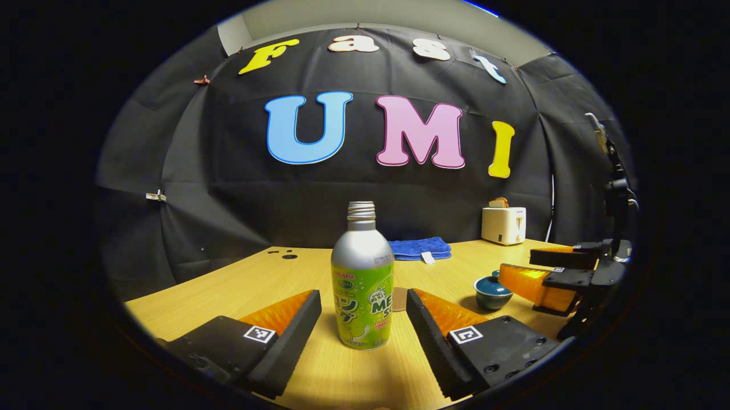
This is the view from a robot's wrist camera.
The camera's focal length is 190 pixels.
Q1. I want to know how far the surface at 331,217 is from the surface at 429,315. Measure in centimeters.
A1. About 60 cm

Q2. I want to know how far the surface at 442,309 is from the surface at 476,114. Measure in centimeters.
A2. About 89 cm

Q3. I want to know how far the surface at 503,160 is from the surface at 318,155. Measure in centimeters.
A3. About 85 cm

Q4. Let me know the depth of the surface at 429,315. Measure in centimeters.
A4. About 10 cm

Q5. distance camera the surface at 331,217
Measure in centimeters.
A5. About 67 cm

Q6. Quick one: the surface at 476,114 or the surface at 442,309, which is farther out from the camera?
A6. The surface at 476,114

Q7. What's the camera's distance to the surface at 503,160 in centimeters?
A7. About 68 cm

